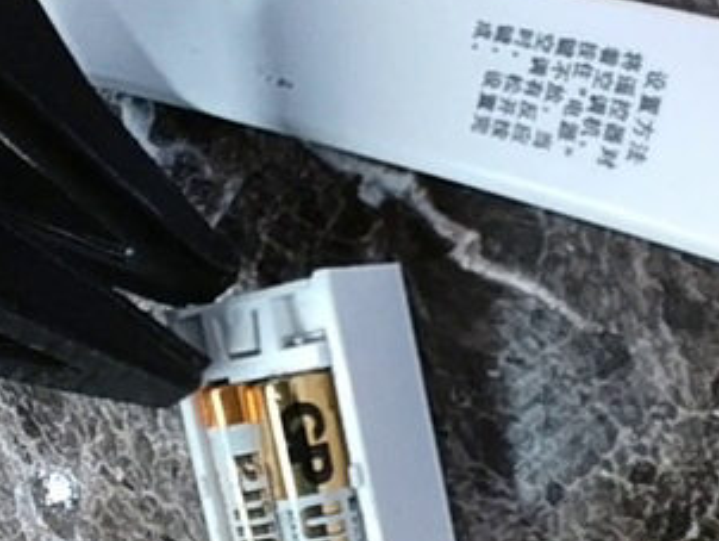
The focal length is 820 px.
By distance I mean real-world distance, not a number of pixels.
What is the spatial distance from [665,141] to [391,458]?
0.172ft

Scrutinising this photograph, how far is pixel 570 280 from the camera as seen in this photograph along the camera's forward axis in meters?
0.106

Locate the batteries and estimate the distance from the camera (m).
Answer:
(294, 511), 0.101 m

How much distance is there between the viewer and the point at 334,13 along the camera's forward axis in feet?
0.384

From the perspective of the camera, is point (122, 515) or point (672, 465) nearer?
point (672, 465)

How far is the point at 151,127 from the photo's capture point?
0.144m

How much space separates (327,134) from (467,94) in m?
0.023

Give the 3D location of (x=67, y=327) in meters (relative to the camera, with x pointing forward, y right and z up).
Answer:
(0.088, -0.033, -0.006)

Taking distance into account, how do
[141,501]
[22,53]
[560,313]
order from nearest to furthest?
[22,53]
[560,313]
[141,501]

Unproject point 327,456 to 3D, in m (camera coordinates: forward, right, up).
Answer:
(0.101, -0.004, -0.023)

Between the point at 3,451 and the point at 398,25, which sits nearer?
the point at 398,25

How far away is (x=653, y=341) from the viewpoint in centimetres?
10.0

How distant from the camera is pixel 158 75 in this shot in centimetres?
13.7

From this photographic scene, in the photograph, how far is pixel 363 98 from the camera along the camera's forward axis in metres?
0.115

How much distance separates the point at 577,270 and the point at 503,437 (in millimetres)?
26

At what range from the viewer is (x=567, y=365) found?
10.6 cm

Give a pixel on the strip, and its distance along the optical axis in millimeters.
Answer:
(446,91), 108 millimeters

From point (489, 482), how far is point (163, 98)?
0.084 metres

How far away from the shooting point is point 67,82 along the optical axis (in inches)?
3.58
